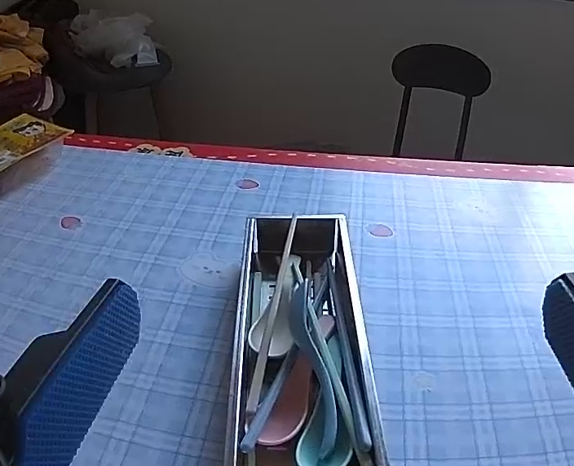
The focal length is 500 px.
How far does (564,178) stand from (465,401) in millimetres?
436

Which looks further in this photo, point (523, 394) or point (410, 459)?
point (523, 394)

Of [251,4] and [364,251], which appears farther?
[251,4]

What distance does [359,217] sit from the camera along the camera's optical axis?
573mm

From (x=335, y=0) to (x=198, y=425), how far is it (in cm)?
117.3

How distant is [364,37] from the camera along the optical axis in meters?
1.267

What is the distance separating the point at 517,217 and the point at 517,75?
2.965ft

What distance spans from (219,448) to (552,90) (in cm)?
136.9

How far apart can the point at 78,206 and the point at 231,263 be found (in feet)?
0.722

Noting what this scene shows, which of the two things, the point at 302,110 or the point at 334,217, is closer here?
the point at 334,217

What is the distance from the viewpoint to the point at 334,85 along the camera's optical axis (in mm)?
1349

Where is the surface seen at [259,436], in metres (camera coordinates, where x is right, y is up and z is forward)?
(-0.020, -0.135, 0.312)

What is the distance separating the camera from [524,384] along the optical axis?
36.4 cm

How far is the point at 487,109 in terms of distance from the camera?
133.6 cm

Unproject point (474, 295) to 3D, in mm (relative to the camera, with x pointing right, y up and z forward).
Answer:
(176, -64, 457)

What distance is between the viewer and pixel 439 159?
1.405 m

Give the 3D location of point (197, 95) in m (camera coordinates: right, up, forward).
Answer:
(-0.266, 0.393, 1.414)

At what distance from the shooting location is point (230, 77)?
137.5 cm

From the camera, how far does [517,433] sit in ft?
1.070

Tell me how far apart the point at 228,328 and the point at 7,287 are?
23.2 cm

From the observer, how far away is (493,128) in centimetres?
136.5

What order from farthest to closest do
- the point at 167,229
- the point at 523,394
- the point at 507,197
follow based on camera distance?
the point at 507,197 > the point at 167,229 > the point at 523,394

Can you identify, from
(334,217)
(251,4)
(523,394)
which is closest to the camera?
(523,394)
